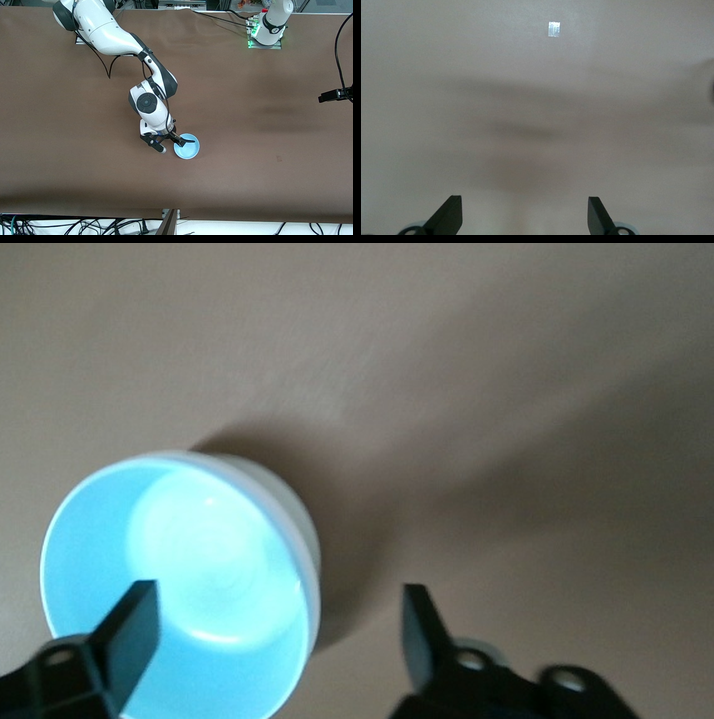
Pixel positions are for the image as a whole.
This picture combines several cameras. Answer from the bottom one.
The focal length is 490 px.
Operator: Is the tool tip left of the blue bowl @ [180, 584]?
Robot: No.
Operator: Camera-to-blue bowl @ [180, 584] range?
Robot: 236 millimetres.
